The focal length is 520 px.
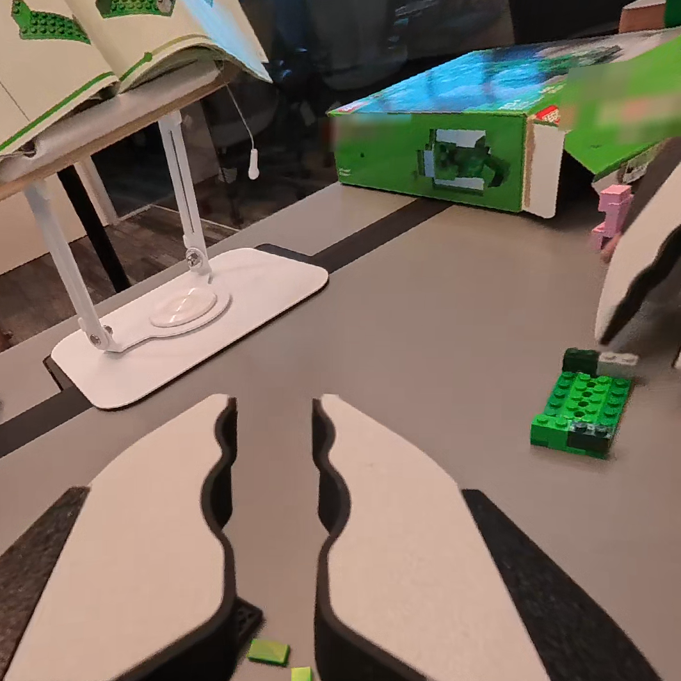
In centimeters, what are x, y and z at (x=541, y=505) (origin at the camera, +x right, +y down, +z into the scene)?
(8.5, 7.6, 22.7)

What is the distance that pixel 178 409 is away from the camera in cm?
33.9

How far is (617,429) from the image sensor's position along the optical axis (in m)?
0.259

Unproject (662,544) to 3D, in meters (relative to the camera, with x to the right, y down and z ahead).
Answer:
(0.121, 0.082, 0.204)

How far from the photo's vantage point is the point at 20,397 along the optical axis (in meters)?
0.396

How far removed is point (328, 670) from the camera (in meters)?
0.068

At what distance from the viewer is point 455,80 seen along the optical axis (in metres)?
0.604

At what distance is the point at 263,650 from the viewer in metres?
0.181

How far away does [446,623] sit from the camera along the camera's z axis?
0.067m

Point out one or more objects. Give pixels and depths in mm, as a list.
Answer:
- white stand (191, 315): 432 mm
- green set box (491, 136): 477 mm

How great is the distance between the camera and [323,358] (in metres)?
0.361
